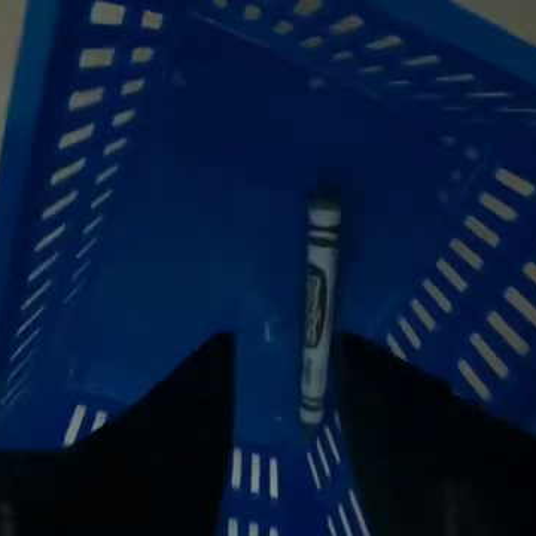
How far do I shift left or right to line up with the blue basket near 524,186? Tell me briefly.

Taken left-right from the claw, the blue basket near 524,186 is located 5.6 centimetres right.

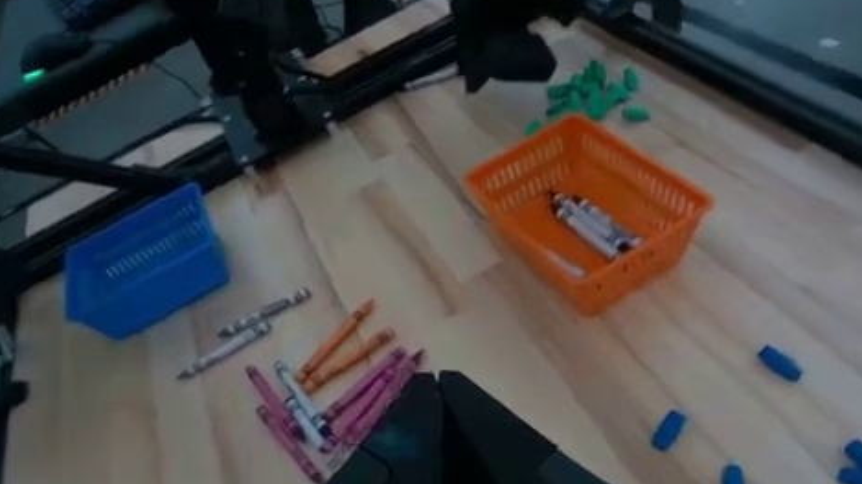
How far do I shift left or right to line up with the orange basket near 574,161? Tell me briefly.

Taken left-right from the claw, the orange basket near 574,161 is located 15.7 centimetres right.

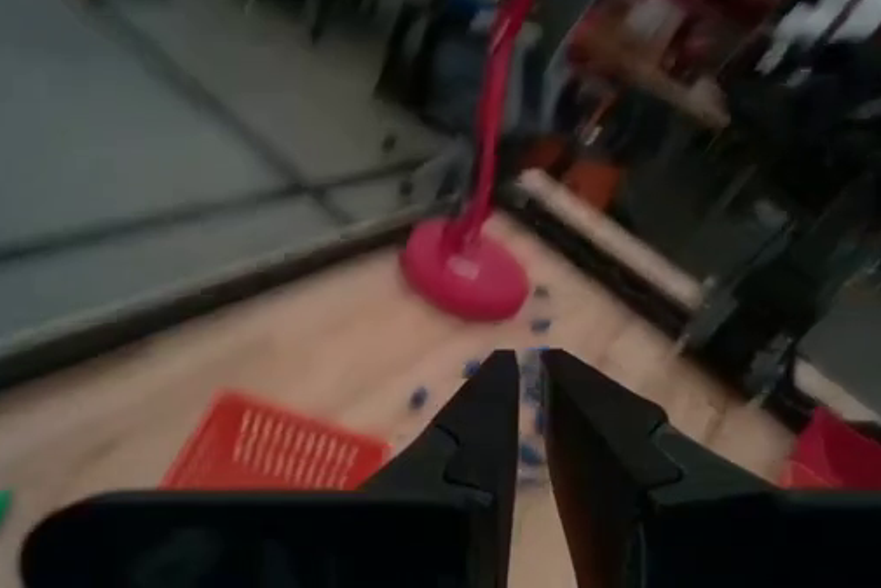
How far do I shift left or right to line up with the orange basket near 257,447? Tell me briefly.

Taken left-right from the claw, the orange basket near 257,447 is located 15.4 centimetres left.

